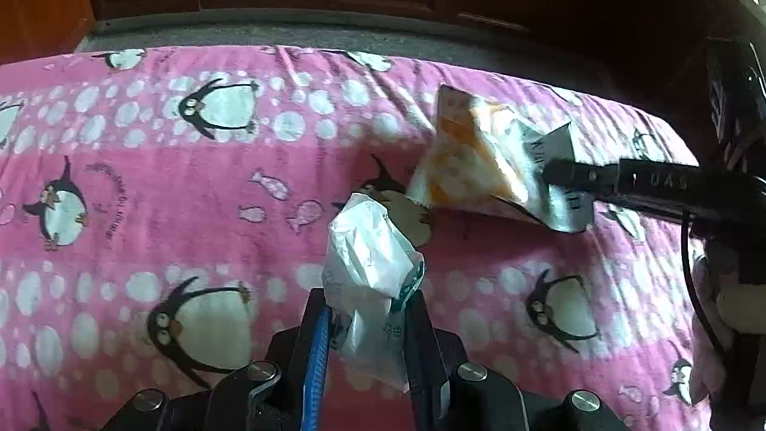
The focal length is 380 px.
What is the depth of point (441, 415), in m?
0.070
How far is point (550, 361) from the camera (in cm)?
17.5
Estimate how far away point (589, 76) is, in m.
1.350
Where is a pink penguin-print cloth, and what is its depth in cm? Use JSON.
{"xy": [72, 195], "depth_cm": 16.7}
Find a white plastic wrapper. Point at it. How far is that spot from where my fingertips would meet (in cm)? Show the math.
Where the fingertips would meet: pixel (364, 311), depth ≈ 13.1 cm
White plastic wrapper: pixel (371, 271), depth ≈ 10.4 cm
Ahead = object depth - fingertip depth = 10.4 - 13.1 = -2.7 cm
Right of the fingertips ≈ 0.2 cm
Down from the fingertips ≈ -1.9 cm
Total distance = √(ahead² + right² + down²) = √((-2.7)² + 0.2² + (-1.9)²) = 3.3 cm
